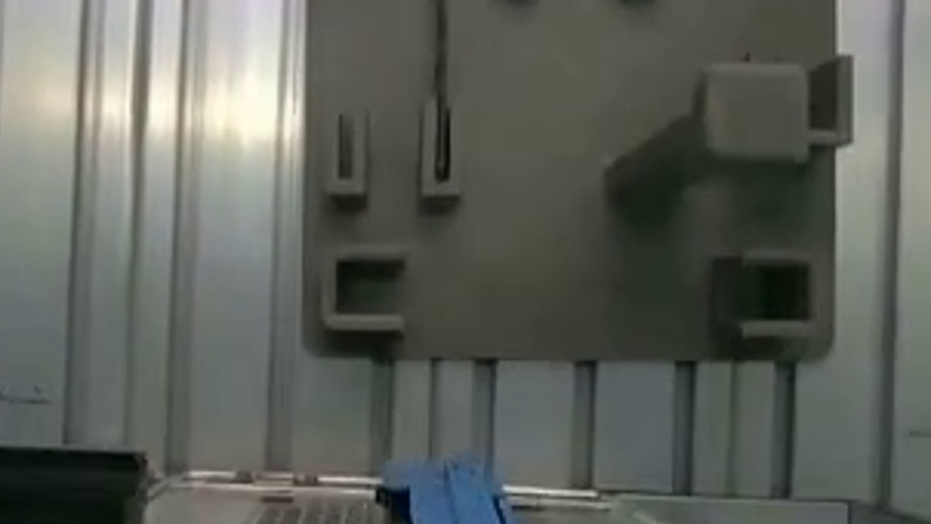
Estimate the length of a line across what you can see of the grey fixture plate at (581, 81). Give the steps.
True size: about 20.2 cm
Edges: (306, 79), (848, 82)
Size in pixels = sqrt((848 - 306)^2 + (82 - 79)^2) = 542 px
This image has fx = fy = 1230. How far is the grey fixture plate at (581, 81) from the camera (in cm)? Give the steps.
Depth = focal length * true size / size in pixels = 1230 * 20.2 / 542 = 45.8 cm
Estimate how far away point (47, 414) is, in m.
0.48
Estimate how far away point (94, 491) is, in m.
0.33
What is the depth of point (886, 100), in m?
0.49
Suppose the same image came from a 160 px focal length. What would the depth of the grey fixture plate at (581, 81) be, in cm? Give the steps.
Depth = focal length * true size / size in pixels = 160 * 20.2 / 542 = 6.0 cm
